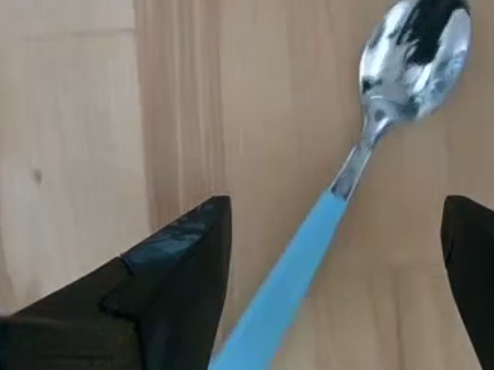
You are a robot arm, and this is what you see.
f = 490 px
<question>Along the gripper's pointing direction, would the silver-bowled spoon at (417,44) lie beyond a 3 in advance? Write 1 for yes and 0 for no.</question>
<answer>0</answer>
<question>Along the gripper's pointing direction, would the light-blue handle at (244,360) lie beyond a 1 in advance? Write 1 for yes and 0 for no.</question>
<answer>0</answer>
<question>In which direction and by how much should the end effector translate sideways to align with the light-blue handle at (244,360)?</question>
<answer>left: 2.3 cm</answer>
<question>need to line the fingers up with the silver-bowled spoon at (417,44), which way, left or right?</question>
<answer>right</answer>
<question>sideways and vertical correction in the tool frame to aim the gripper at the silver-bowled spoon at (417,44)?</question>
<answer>right: 2.7 cm / up: 3.3 cm</answer>
